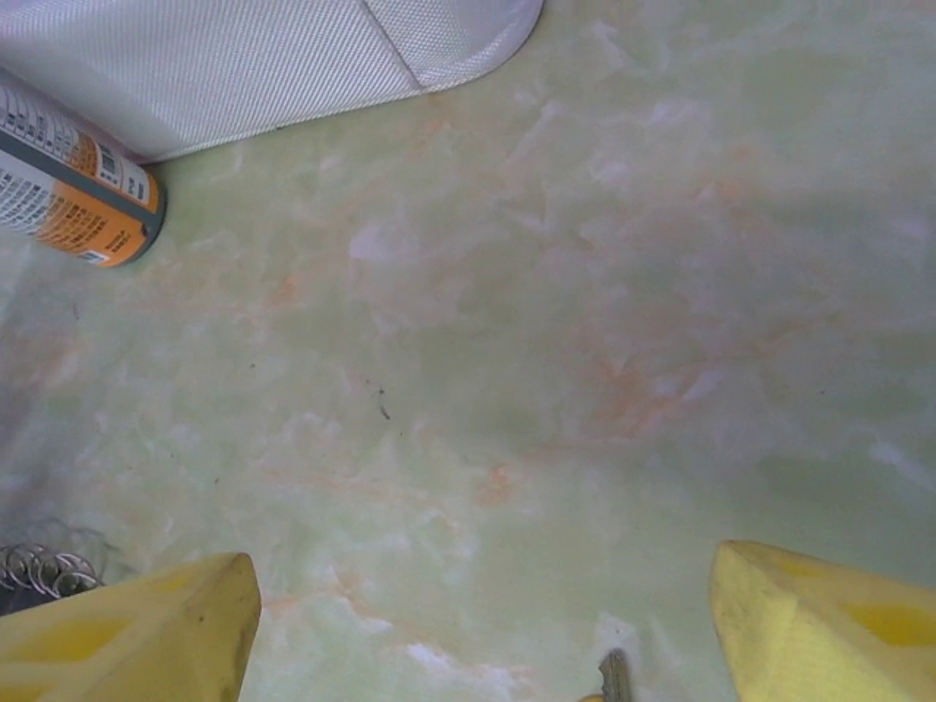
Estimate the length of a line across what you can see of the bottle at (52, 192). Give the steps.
Actual size ≈ 5.0 cm
Opposite edges: (25, 232), (91, 136)
Apparent size = √((91 − 25)² + (232 − 136)²) = 116 px
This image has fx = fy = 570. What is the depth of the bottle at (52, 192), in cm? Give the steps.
Distance from the camera = focal length × actual size ÷ apparent size = 570 × 5.0 ÷ 116 = 24.6 cm
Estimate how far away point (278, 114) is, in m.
0.244
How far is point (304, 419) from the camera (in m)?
0.217
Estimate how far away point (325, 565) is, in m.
0.199
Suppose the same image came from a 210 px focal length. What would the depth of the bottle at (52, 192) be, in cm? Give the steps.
Distance from the camera = focal length × actual size ÷ apparent size = 210 × 5.0 ÷ 116 = 9.1 cm
